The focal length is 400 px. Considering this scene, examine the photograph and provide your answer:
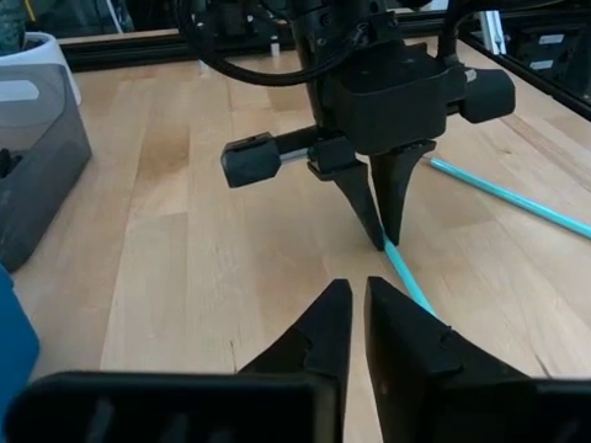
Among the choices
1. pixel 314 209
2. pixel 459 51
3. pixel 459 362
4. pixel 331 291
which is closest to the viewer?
pixel 459 362

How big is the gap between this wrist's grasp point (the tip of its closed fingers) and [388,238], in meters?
0.19

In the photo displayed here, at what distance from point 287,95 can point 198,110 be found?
108 millimetres

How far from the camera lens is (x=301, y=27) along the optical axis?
230 millimetres

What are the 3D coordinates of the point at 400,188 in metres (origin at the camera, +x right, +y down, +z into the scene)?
(0.072, -0.022, 0.266)

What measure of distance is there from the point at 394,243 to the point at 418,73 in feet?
0.40

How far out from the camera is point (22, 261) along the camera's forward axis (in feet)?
0.96

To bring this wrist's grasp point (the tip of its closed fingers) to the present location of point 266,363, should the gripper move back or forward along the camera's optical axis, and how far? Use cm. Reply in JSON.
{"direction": "back", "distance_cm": 4.8}

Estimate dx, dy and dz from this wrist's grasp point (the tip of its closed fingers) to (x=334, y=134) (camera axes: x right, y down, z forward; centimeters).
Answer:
(0.8, -7.5, 14.4)

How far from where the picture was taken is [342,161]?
25.5 cm

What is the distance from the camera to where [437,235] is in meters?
0.29

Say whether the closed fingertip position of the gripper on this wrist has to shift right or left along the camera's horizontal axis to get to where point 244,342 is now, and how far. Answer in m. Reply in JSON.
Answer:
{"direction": "left", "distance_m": 0.046}

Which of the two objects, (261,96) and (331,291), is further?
(261,96)

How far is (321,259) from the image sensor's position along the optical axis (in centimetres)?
28.0

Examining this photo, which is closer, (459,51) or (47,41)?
(47,41)

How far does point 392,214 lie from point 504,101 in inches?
3.97

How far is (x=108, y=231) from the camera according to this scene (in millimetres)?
316

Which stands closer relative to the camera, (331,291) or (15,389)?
(331,291)

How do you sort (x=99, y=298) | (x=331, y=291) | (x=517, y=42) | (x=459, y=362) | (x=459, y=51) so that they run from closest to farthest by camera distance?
(x=459, y=362)
(x=331, y=291)
(x=99, y=298)
(x=459, y=51)
(x=517, y=42)

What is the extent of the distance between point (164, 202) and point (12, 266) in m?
0.11

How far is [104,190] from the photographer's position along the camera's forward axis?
0.36 meters

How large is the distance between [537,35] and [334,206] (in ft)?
1.94

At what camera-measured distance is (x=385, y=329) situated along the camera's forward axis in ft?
0.25

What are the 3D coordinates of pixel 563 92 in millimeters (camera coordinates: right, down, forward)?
(322, -155, 458)

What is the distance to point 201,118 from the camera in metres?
0.45

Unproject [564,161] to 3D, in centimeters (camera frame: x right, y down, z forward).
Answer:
(24.9, -5.5, 35.2)

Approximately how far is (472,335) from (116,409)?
230mm
